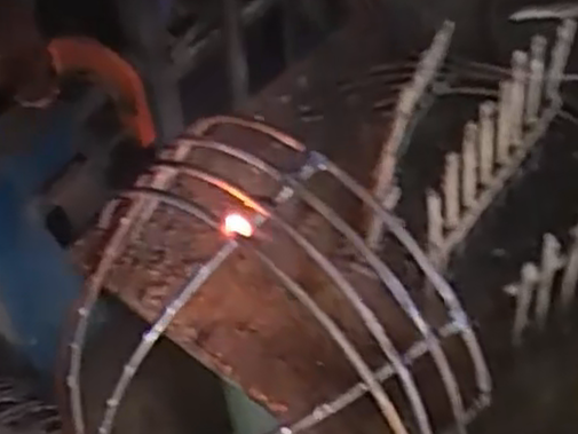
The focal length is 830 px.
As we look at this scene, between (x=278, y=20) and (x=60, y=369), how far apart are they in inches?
33.15

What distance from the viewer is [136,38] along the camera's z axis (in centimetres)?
160.3

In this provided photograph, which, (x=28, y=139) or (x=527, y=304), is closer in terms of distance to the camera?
(x=527, y=304)

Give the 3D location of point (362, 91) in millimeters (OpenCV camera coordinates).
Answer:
(57, -98, 645)

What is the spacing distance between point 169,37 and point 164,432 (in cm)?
71.4

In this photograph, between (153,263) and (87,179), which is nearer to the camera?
(153,263)

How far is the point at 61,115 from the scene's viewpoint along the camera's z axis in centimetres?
141.8

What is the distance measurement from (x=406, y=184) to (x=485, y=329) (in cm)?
13.7

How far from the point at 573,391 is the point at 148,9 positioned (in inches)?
51.87

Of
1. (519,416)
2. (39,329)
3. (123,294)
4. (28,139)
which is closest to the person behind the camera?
(519,416)

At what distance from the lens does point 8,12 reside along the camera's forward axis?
1325 mm

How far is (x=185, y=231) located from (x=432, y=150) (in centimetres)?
18.9

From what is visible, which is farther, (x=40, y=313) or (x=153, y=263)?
(x=40, y=313)

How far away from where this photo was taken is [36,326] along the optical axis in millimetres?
1422

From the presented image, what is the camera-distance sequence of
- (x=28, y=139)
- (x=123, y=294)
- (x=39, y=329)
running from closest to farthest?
(x=123, y=294) → (x=28, y=139) → (x=39, y=329)

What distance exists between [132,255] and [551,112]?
11.43 inches

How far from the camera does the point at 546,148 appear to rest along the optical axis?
1.927 feet

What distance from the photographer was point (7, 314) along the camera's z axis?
1425 mm

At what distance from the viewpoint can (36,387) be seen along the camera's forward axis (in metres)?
1.405

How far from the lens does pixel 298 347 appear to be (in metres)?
0.491

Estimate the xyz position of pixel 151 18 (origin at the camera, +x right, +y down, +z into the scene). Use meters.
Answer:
(-0.266, -0.384, 1.626)

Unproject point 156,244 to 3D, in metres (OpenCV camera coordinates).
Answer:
(-0.086, 0.018, 0.549)

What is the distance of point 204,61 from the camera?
1.714 m
